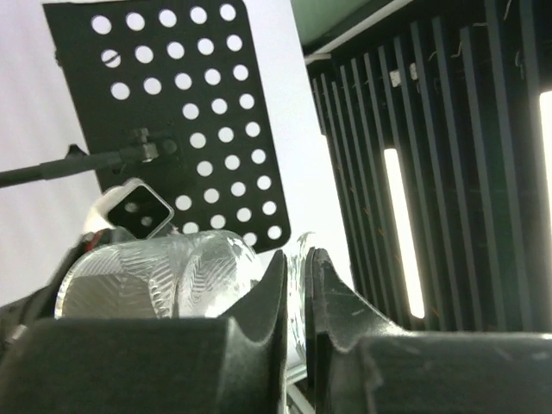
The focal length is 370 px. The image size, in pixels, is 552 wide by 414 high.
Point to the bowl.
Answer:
(164,276)

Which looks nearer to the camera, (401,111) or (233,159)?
(233,159)

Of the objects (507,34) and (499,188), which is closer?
(507,34)

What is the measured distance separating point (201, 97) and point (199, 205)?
0.160 meters

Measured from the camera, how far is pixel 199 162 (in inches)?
22.34

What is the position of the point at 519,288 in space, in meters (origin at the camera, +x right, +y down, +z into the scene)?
(1.213, 0.406, 1.756)

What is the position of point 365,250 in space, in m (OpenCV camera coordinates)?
(0.739, 0.358, 3.028)

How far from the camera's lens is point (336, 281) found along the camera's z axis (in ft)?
0.349

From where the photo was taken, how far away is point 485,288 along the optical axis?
1.996 metres

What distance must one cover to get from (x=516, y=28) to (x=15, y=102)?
5.810ft

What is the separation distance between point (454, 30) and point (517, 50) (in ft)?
1.111

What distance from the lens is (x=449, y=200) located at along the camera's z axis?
204.8 centimetres

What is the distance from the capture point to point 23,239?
71.5 cm

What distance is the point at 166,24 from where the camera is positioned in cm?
52.9

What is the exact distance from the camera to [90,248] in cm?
26.6

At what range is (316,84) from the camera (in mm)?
2933

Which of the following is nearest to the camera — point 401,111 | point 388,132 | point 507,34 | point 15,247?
point 15,247

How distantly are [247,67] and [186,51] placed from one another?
0.292 feet
